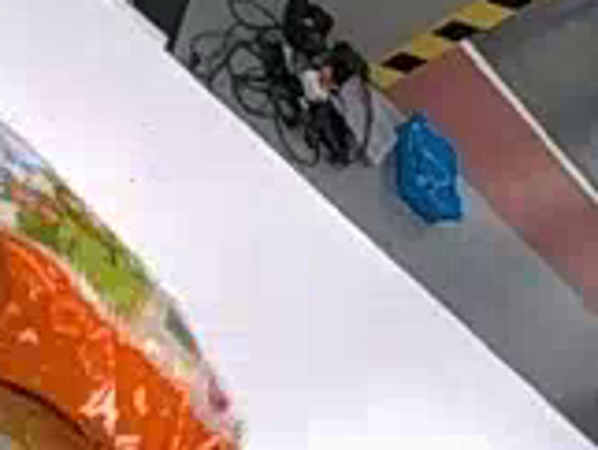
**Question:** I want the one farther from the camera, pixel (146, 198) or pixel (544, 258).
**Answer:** Pixel (544, 258)

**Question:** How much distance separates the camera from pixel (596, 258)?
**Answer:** 11.9ft

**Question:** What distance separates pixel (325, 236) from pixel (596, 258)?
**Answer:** 10.8ft

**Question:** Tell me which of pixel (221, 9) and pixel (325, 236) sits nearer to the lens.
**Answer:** Pixel (325, 236)

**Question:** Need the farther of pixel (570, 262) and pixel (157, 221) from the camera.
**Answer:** Pixel (570, 262)

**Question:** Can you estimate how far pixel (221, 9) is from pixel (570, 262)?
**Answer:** 6.5ft

